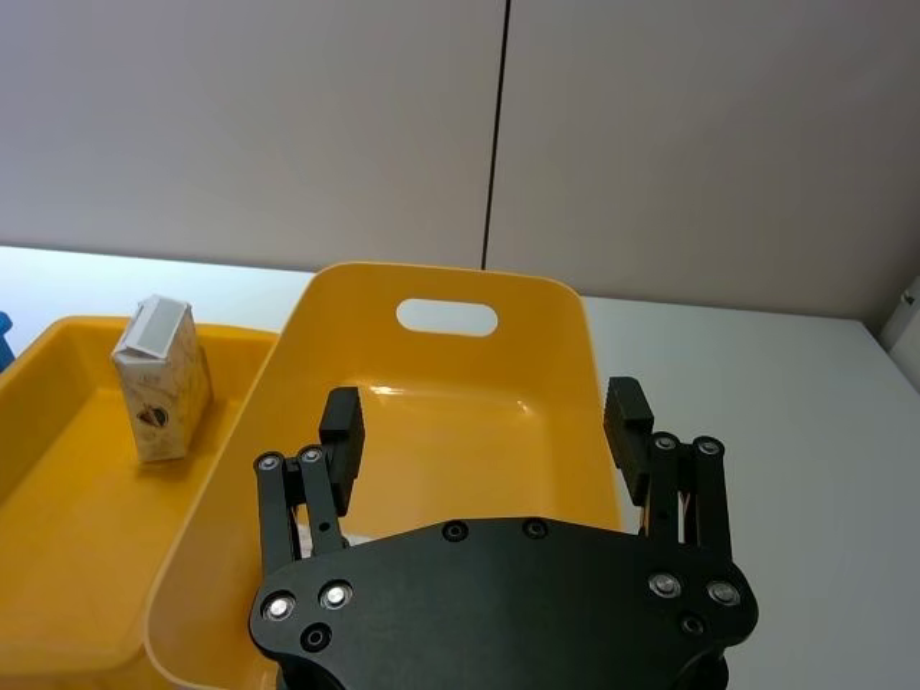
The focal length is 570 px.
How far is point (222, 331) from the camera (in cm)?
42.9
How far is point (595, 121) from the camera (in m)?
0.468
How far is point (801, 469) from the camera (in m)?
0.418
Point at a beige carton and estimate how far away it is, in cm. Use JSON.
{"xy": [158, 355], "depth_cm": 35.1}
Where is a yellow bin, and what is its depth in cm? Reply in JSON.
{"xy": [483, 423], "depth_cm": 45.7}
